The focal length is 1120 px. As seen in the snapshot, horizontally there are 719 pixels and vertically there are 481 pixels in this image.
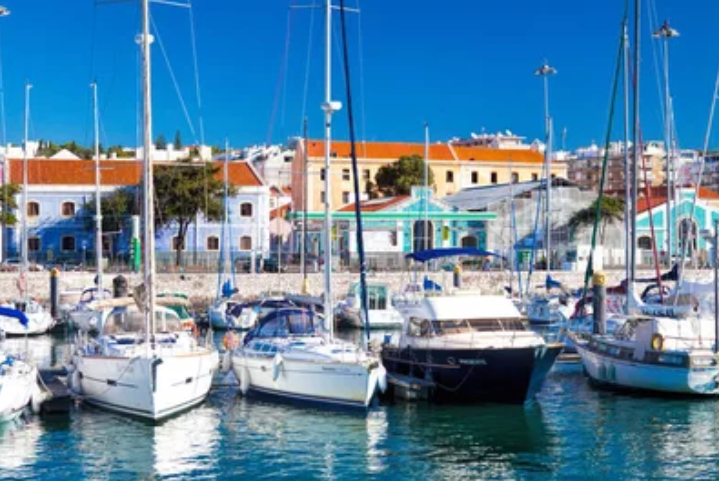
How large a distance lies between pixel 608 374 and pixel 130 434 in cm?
1473

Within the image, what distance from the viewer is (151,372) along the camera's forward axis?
27.4 metres

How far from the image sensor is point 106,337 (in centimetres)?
3169

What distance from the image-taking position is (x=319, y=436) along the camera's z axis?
26556mm

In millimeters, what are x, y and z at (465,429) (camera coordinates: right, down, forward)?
(2598, 4631, 27626)

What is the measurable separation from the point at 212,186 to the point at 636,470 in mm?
56242

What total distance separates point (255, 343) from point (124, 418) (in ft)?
16.1

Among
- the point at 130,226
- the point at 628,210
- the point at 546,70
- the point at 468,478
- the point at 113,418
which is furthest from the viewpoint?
the point at 130,226

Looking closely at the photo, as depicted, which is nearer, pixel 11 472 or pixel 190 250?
pixel 11 472

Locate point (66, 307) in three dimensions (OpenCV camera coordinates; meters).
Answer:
(-14.70, 3.33, 57.08)

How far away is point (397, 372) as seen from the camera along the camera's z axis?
105 ft

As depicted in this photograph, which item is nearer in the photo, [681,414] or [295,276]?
[681,414]

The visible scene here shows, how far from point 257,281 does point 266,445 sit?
1638 inches

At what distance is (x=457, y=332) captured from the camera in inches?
1211

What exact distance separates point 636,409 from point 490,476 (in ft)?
31.1

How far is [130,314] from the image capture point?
34.0 meters

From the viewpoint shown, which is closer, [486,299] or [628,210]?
[486,299]

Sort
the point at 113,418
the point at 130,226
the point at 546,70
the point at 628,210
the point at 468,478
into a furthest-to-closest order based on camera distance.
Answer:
1. the point at 130,226
2. the point at 546,70
3. the point at 628,210
4. the point at 113,418
5. the point at 468,478

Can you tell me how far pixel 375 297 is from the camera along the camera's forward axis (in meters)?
56.8

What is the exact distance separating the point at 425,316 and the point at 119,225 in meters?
50.9

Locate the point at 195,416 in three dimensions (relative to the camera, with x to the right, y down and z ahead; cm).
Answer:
(-422, 453, 2924)

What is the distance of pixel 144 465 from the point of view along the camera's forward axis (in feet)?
77.8

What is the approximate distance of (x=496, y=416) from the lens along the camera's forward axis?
2920 cm
